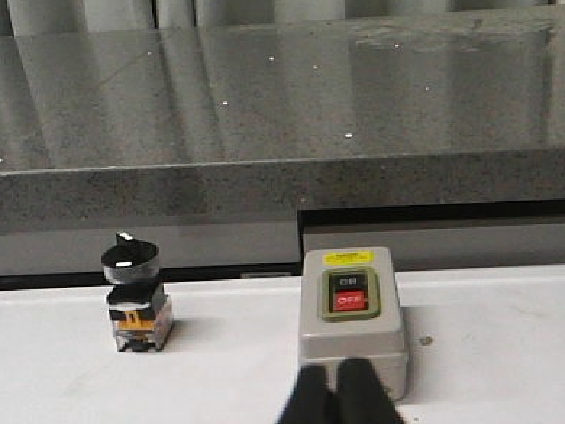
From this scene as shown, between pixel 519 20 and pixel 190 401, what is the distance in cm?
74.5

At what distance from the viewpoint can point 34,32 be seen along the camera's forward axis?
112.0 centimetres

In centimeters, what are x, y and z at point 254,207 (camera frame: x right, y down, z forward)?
(-2.0, -0.3, 51.3)

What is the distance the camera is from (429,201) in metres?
0.498

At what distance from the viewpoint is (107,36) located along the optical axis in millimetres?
1050

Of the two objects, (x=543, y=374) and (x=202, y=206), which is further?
(x=202, y=206)

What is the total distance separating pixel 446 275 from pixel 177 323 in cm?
19.8

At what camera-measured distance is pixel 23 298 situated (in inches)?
21.57

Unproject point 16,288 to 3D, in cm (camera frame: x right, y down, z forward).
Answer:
(-20.4, 5.9, 56.6)

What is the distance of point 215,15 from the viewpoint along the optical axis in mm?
1088

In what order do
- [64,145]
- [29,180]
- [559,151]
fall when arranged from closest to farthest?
[559,151] → [29,180] → [64,145]

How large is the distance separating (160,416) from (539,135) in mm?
320

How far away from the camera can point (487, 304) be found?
481 mm

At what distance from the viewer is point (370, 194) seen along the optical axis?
502 mm

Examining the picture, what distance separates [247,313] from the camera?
50.0 centimetres

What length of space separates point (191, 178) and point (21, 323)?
15.8 cm

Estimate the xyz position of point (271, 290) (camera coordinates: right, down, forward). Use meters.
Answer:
(-0.008, 0.058, 0.526)

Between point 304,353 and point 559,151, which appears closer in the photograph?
point 304,353

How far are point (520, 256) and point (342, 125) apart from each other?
17.2 centimetres

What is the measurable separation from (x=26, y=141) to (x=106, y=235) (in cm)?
11.4

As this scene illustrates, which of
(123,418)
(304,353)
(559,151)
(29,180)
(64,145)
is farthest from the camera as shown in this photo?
(64,145)

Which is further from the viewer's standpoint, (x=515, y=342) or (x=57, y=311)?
(x=57, y=311)

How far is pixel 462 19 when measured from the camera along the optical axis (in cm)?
99.5
